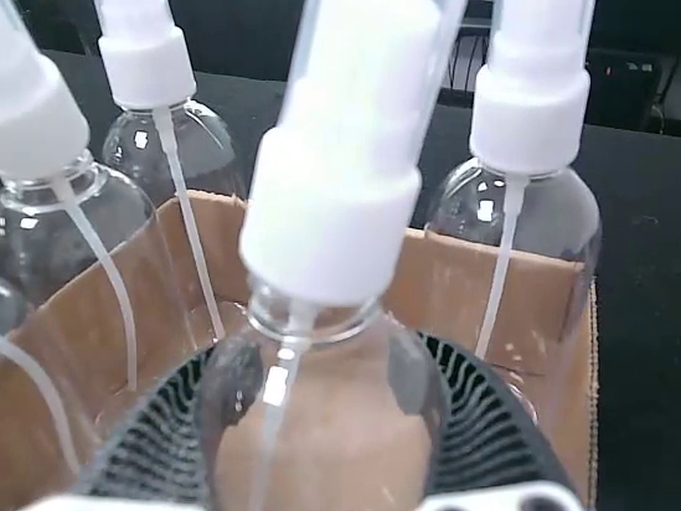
Tell me how far into the scene the point at x=19, y=96 sits, measured from the camera.
a: 8.2 in
b: 4.0 in
c: 16.6 in
d: 33.9 in
-> b: 4.0 in
Tell me how far into the scene the point at x=600, y=89 sits, measured from the camera.
a: 88.8 in
b: 55.0 in
-> b: 55.0 in
How far from the camera would you say the point at x=273, y=36 is?
a: 181.1 in
b: 58.0 in
c: 102.5 in
d: 32.8 in
-> d: 32.8 in
For the point at x=215, y=150 and the point at x=22, y=111, which is farther from the camera?
a: the point at x=215, y=150
b: the point at x=22, y=111
-> a: the point at x=215, y=150
Depth estimate for the point at x=57, y=239, please.
a: 4.9 in
b: 1.8 in
c: 2.9 in
-> a: 4.9 in
